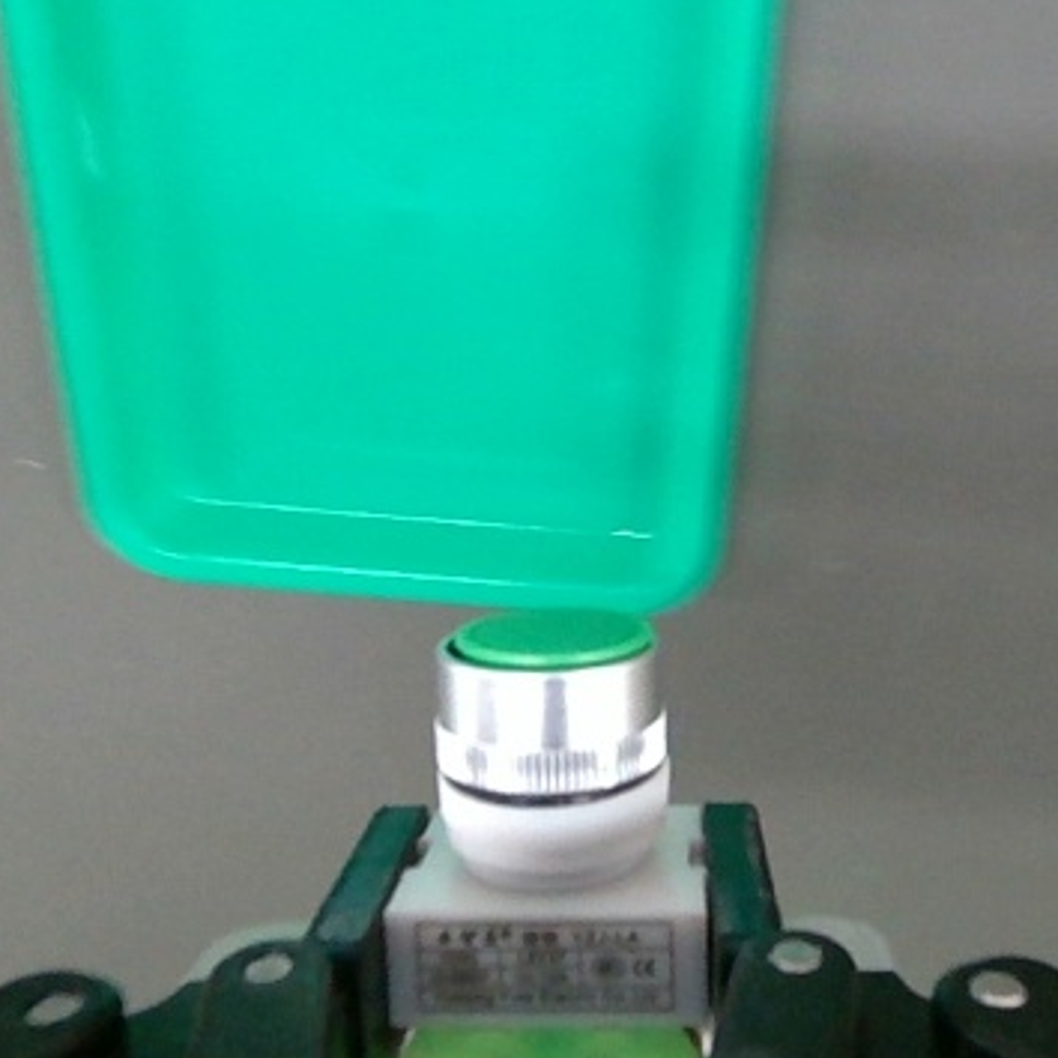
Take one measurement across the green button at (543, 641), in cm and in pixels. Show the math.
Physical span ≈ 2.4 cm
Edges: (452, 641), (653, 641)
Apparent span = 653 − 452 = 201 px
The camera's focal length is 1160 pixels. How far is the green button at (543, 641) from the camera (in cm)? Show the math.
Distance = focal length × physical span / apparent span = 1160 × 2.4 / 201 = 13.9 cm
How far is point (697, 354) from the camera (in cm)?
45.7
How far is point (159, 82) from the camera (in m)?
0.429
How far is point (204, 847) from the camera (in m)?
0.612
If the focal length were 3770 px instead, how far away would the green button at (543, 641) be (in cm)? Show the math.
Distance = focal length × physical span / apparent span = 3770 × 2.4 / 201 = 45.0 cm
